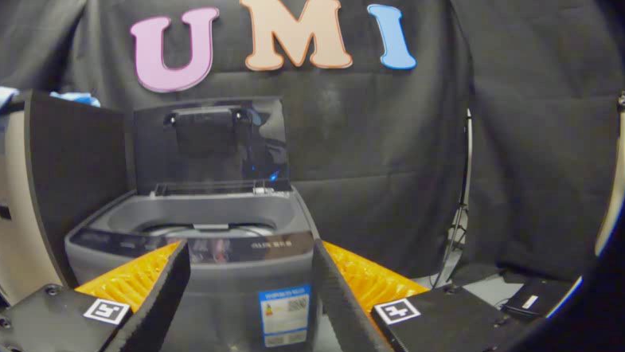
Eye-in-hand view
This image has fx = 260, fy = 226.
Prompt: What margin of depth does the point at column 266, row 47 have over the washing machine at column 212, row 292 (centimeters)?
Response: 38.4

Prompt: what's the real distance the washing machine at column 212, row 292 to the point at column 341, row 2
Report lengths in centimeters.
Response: 94.8

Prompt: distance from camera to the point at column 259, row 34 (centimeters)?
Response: 63.6

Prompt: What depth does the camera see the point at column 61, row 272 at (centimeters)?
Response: 21.5

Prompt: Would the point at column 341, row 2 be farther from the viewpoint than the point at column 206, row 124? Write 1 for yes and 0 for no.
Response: 1

